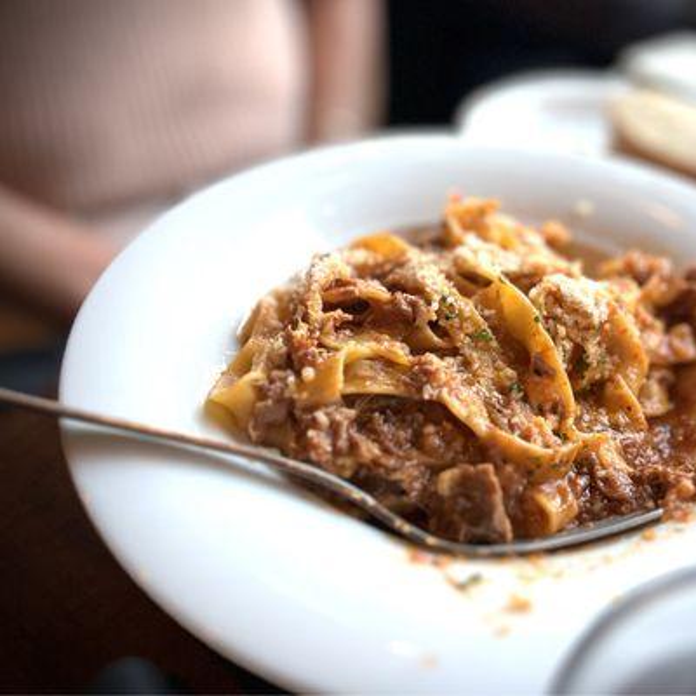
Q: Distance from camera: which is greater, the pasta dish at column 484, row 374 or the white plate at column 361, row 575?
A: the pasta dish
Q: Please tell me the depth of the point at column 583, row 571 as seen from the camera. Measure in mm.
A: 384 mm
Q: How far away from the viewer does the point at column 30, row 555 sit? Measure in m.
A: 0.407 m
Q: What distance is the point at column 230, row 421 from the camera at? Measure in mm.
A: 414 mm
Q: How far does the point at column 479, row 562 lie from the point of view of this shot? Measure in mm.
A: 391 mm
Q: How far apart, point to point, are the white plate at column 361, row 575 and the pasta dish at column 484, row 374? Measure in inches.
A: 3.9 in
